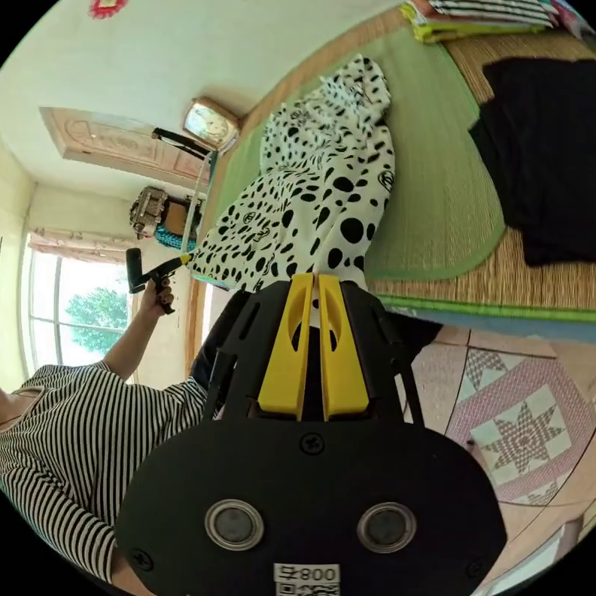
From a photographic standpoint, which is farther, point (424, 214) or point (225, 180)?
point (225, 180)

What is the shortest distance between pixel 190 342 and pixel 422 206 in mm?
3744

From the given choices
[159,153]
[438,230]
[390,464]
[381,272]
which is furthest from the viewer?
[159,153]

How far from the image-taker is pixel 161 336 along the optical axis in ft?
9.845

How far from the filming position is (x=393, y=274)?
297 millimetres

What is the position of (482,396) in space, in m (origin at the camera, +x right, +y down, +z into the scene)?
(0.716, 0.411, 0.583)

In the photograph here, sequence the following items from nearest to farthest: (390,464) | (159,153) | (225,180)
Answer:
(390,464) → (225,180) → (159,153)

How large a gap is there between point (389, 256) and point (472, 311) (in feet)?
0.487

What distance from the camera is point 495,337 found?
1.864 feet

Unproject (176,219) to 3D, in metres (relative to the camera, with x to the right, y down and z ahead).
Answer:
(-1.590, -0.982, 2.367)

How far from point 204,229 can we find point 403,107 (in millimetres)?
1227

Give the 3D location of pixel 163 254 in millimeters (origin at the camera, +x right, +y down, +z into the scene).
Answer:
(-2073, -625, 2841)

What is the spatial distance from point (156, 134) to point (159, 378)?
345.1cm

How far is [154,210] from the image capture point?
2082mm

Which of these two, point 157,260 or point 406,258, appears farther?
point 157,260

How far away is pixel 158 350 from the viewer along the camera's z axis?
2992 mm

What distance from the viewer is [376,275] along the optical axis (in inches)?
12.57

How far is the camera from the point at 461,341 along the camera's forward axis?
0.685 m

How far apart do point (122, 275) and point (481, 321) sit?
3.705 meters

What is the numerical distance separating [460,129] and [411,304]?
302 mm

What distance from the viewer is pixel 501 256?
0.182 m

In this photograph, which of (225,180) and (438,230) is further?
(225,180)

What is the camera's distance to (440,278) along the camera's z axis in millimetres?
243
